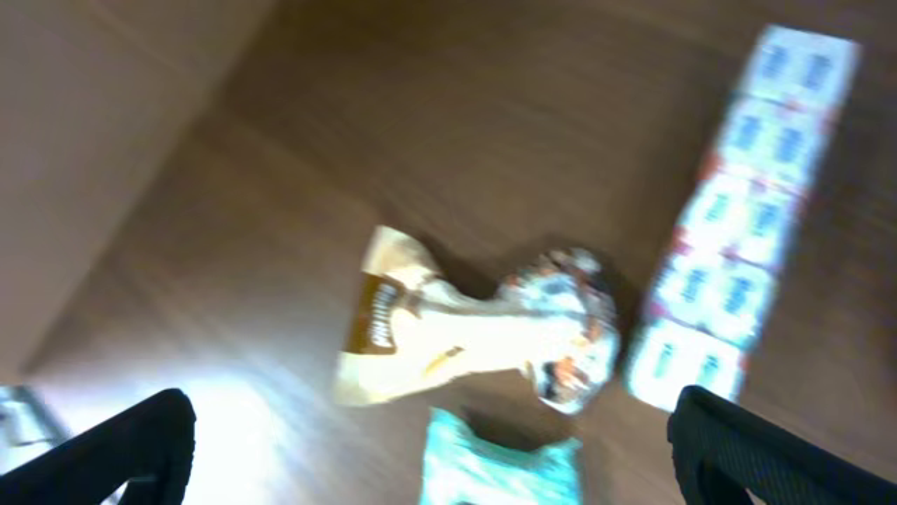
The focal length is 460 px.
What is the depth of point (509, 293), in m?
0.36
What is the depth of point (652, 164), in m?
0.38
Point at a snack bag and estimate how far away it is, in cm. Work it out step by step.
Pixel: (430, 335)
Endpoints: (355, 314), (617, 343)
Span in pixels = √((617 − 355)² + (343 − 314)²) = 264 px
Real span ≈ 20.9 cm
Distance from the camera = focal length × real span ÷ span in pixels = 460 × 20.9 ÷ 264 = 36.4 cm
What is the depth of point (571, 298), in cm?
33.8
